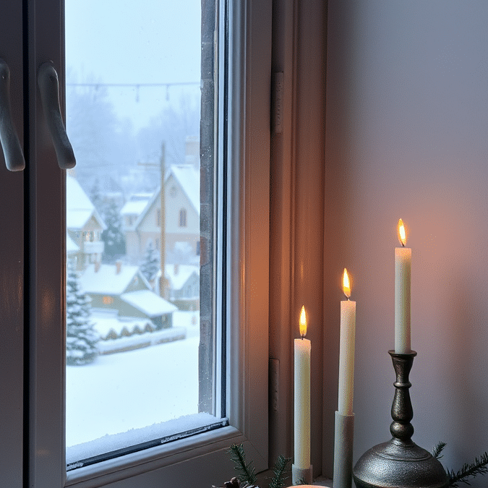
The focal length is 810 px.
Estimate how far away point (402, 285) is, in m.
1.035
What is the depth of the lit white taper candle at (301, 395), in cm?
102.2
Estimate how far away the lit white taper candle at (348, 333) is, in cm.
106.4
